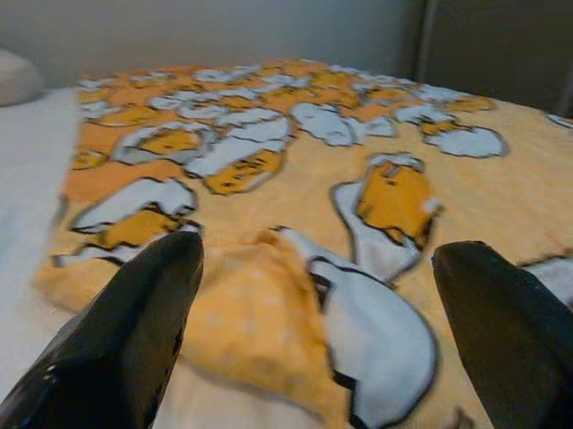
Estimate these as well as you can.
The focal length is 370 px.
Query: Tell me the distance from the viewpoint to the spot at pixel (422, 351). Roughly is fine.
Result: 23 centimeters
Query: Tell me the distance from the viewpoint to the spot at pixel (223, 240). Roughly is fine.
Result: 37 centimeters
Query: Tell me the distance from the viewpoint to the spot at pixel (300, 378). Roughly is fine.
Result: 23 centimeters
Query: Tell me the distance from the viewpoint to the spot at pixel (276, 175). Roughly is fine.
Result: 48 centimeters
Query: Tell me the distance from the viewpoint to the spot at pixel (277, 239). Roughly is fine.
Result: 29 centimeters
